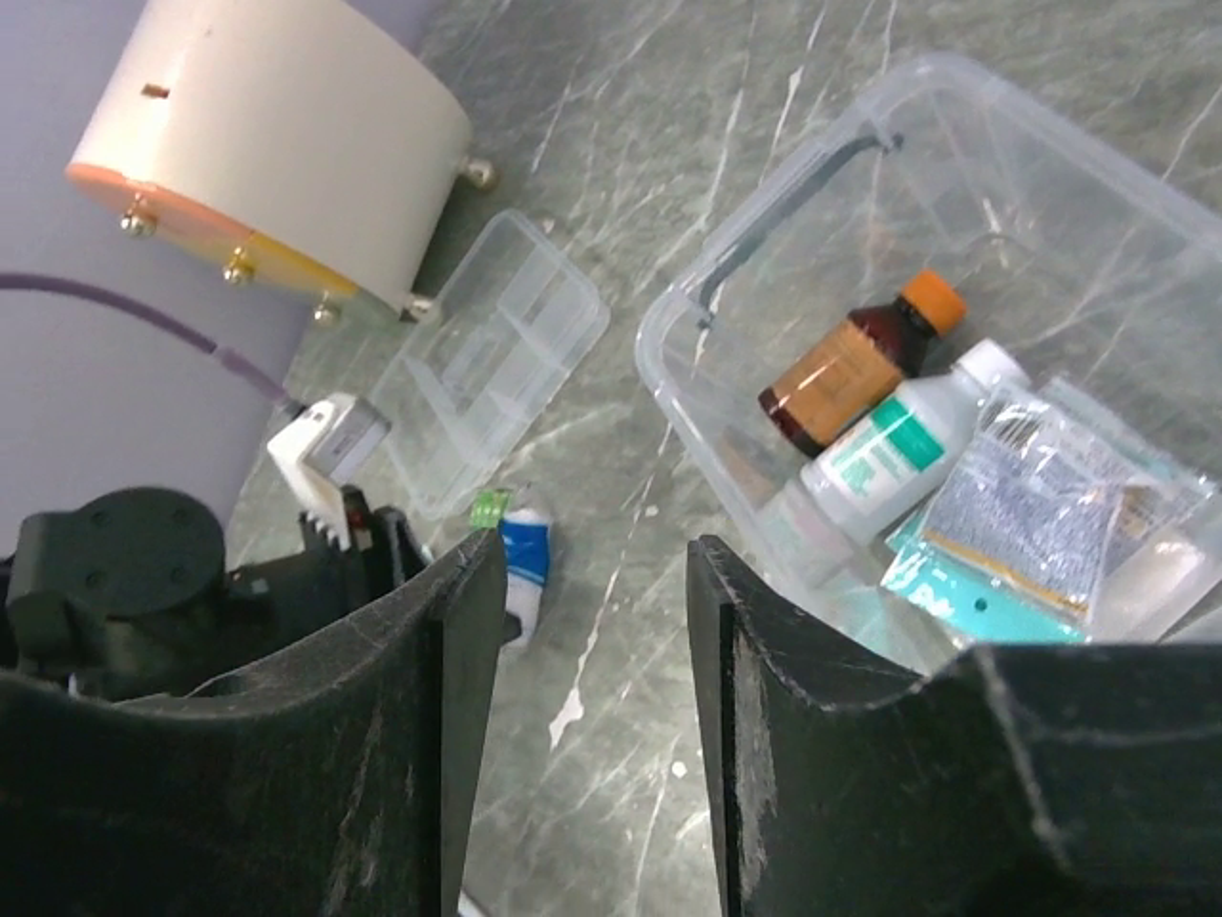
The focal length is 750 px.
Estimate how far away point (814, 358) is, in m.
0.356
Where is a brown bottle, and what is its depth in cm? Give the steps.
Position in the image: (871, 352)
Edges: (779, 427), (951, 287)
Span in pixels = sqrt((951 - 779)^2 + (427 - 287)^2) = 222 px
Physical span ≈ 9.8 cm
Distance = focal length * physical span / span in pixels = 750 * 9.8 / 222 = 33.1 cm
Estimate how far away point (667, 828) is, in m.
0.384
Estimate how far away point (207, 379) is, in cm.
75.0
